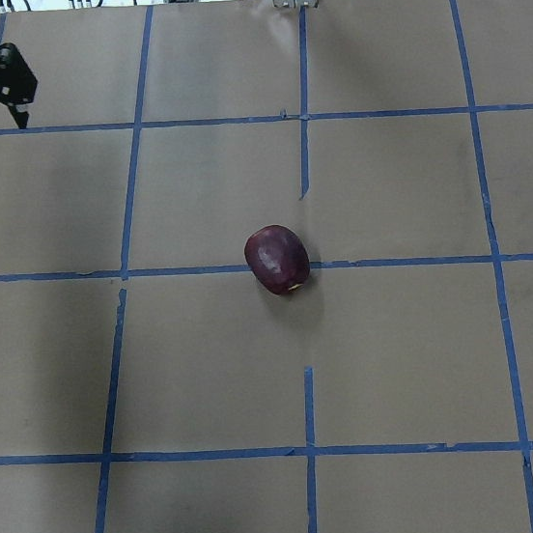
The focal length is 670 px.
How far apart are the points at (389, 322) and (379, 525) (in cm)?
23.9
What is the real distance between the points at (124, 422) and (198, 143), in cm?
40.9
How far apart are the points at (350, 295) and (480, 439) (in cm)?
23.3
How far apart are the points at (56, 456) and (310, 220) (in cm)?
43.4
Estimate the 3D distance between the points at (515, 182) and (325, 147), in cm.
26.4
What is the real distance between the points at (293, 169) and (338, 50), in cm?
22.4
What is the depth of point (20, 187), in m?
0.959
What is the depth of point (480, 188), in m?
0.914
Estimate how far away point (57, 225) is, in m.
0.935
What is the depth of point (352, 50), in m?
1.031
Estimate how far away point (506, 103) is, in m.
0.972
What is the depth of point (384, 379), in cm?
81.6
